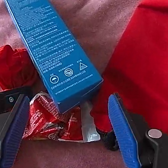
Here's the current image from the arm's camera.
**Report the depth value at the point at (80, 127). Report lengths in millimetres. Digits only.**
206

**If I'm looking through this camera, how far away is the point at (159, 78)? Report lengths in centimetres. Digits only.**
19

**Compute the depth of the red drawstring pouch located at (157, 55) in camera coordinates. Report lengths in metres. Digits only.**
0.20

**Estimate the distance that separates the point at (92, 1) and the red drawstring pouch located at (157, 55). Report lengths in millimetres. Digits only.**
110

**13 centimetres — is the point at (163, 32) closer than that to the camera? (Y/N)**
N

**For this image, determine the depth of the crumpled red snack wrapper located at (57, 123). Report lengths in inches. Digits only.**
8

